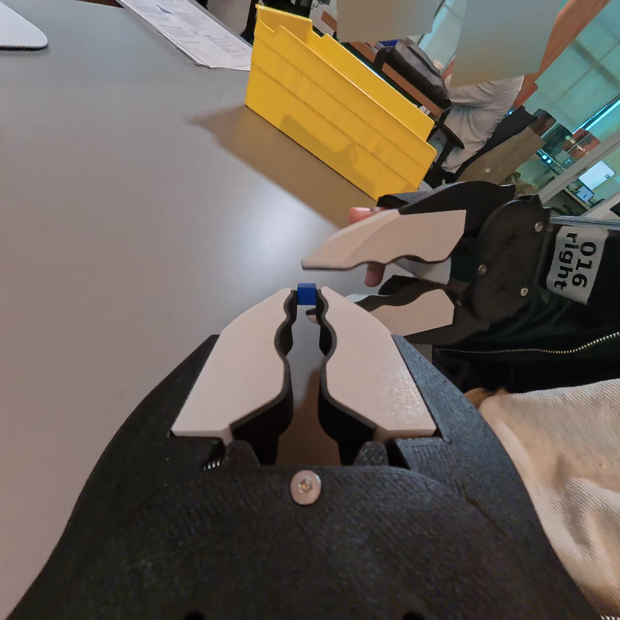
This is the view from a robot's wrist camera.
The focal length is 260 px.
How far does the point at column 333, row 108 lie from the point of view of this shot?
about 34.9 centimeters
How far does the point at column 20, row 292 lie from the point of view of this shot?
about 13.8 centimeters
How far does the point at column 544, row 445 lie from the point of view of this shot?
about 23.9 centimeters
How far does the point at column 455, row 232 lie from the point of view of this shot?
about 14.3 centimeters
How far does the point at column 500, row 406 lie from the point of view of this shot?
about 27.7 centimeters
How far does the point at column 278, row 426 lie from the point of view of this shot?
about 7.3 centimeters
